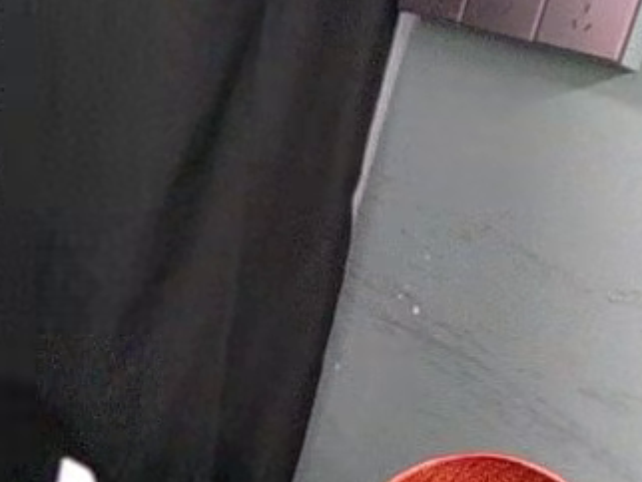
Say how far the surface at (x=298, y=68) is from the surface at (x=100, y=162).
A) 12 centimeters B) 6 centimeters C) 3 centimeters D) 22 centimeters
Answer: D
what is distance of the surface at (x=226, y=52) to the camera
A) 20 centimeters B) 40 centimeters C) 10 centimeters D) 82 centimeters
Answer: D
Is the surface at (x=501, y=379) less than 130 centimeters out from the lens?
A) Yes B) No
Answer: A
Which is nearer to the camera, would you say: the surface at (x=298, y=68) or the surface at (x=545, y=90)?
A) the surface at (x=545, y=90) B) the surface at (x=298, y=68)
Answer: A
How far does the surface at (x=170, y=138) lie from the point of view of this shot?
A) 82 centimeters B) 170 centimeters
Answer: A
distance from camera to the surface at (x=100, y=162)?
A) 81 centimeters B) 47 centimeters C) 138 centimeters D) 235 centimeters
Answer: A
So how far away from us is the surface at (x=292, y=343) in this picture?
A) 90 centimeters B) 43 centimeters
Answer: A
